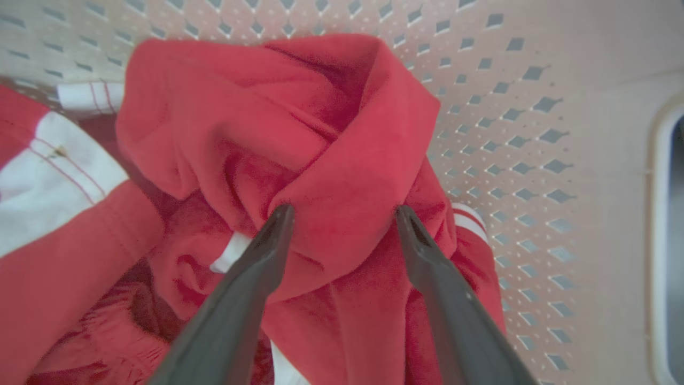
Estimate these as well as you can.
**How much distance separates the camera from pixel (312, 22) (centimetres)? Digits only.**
12.8

